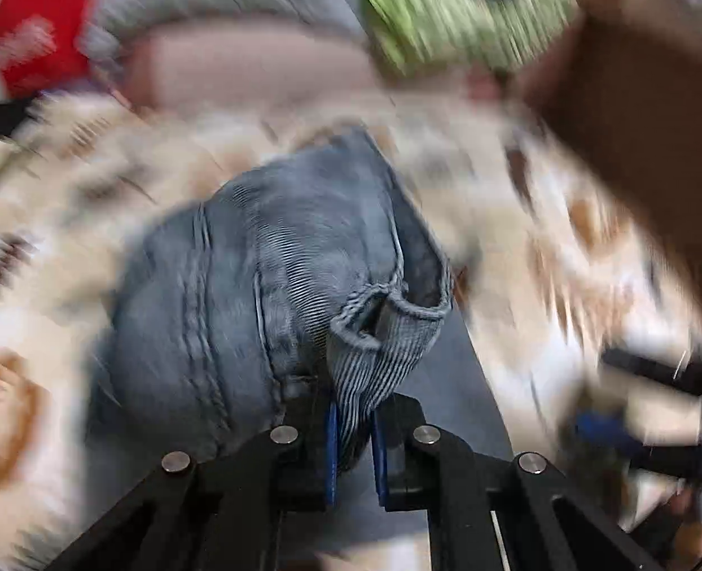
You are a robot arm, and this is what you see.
<question>Can you tell how far the point at column 202, row 170 is from the camera? Give it in centimetres. A rough figure will do. Write numbers in words.</question>
<answer>thirty-seven centimetres</answer>
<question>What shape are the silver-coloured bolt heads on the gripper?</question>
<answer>round, like small discs</answer>
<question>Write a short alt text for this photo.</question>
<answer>Robot gripper pinching grey denim clothing</answer>
<question>What's the range from the camera to the pants at column 271, row 286? Give it in centimetres. A rough figure will do. Write numbers in words.</question>
<answer>fourteen centimetres</answer>
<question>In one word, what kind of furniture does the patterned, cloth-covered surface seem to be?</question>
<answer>bed</answer>
